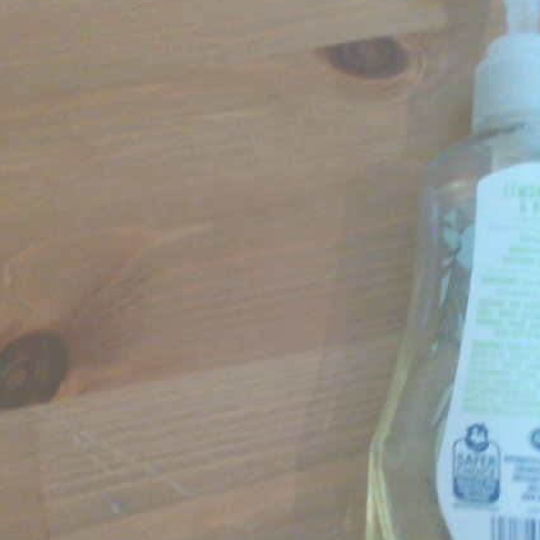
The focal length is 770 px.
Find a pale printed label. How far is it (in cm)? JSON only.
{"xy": [538, 364], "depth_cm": 17.6}
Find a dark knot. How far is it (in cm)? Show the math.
Pixel: (368, 56)
Edge pixels: (331, 65), (406, 54)
Size in the image = √((406 - 331)² + (65 - 54)²) = 76 px
True size ≈ 2.4 cm
Distance = focal length × true size / size in the image = 770 × 2.4 / 76 = 24.3 cm
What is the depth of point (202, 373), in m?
0.220
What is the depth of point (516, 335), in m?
0.179
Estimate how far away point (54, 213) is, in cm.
22.8
